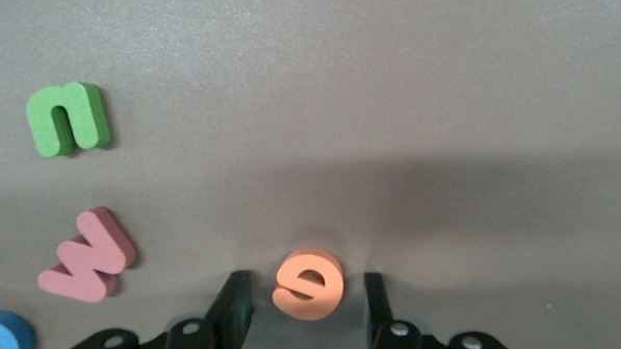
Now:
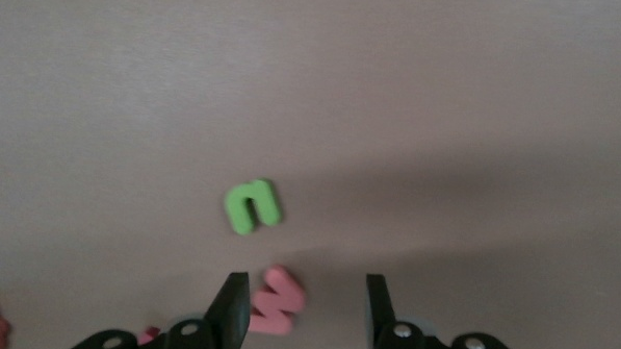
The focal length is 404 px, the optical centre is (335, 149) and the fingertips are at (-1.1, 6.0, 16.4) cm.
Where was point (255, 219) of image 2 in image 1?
[69, 138]
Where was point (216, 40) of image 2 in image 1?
out of view
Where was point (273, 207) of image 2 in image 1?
[94, 124]
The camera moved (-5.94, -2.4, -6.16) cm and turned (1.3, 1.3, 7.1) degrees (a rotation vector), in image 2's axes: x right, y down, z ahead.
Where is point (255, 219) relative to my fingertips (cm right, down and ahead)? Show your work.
Match in image 1: (69, 138)
Lens distortion: small
With the camera's turn undone = (69, 138) rotated by (-1.3, -1.3, -7.1) degrees = (57, 181)
Shift in x = 57 − 255 = -198 px
Pixels from centre = 57 − 335 = -278 px
Depth = (focal length × move right − pixels from centre × move ahead) / shift = (404 × (-5.94) − (-278) × (-6.16)) / (-198) = (-2399.76 − 1712.48) / (-198) = -4112.24 / (-198) = 20.8 cm
Right of the camera = (x − centre x) × depth / focal length = (255 − 335) × 20.8 / 404 = -4.1 cm
Down from the camera = (y − centre y) × depth / focal length = (219 − 149) × 20.8 / 404 = 3.6 cm
From the fingertips = (right, down, depth) − fingertips = (-4.1, 3.6, 20.8) − (-1.1, 6.0, 16.4) = (-3.0, -2.4, 4.4) cm
Would closing now pinch that exact spot? no
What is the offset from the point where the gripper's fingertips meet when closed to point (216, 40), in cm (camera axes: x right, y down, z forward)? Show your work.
Match in image 1: out of view, so can't triangulate
Depth ≈ 20.2 cm
Right of the camera = (x − centre x) × depth / focal length = (216 − 335) × 20.2 / 404 = -5.9 cm
Down from the camera = (y − centre y) × depth / focal length = (40 − 149) × 20.2 / 404 = -5.4 cm
From the fingertips = (right, down, depth) − fingertips = (-5.9, -5.4, 20.2) − (-1.1, 6.0, 16.4) = (-4.8, -11.4, 3.8) cm
Would closing now pinch that exact spot? no
